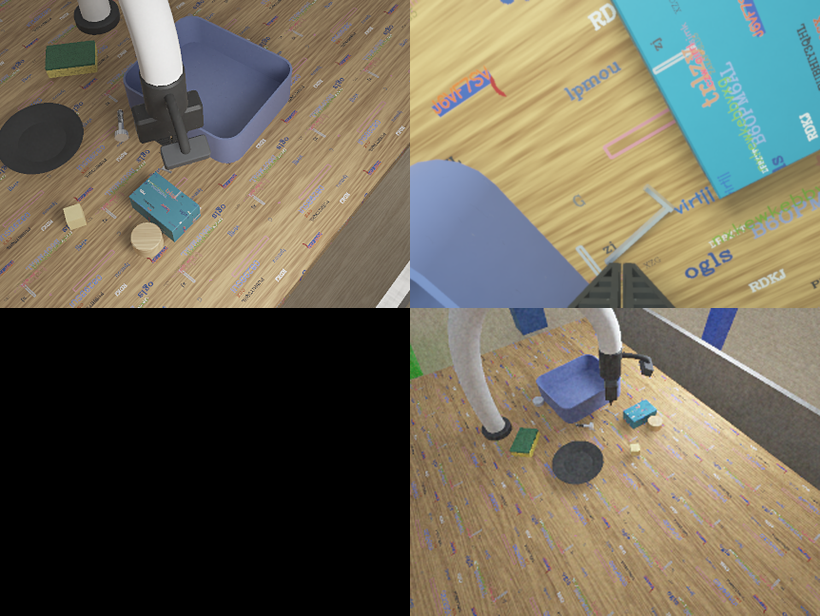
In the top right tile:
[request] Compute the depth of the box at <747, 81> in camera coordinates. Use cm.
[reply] 11.4 centimeters
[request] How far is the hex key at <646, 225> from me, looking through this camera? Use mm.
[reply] 173 millimeters
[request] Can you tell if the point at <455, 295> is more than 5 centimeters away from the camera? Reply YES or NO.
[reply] YES
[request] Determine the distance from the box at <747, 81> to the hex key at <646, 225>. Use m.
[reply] 0.091 meters
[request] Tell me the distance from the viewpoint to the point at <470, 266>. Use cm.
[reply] 12.5 centimeters
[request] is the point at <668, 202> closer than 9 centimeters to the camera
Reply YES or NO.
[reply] NO
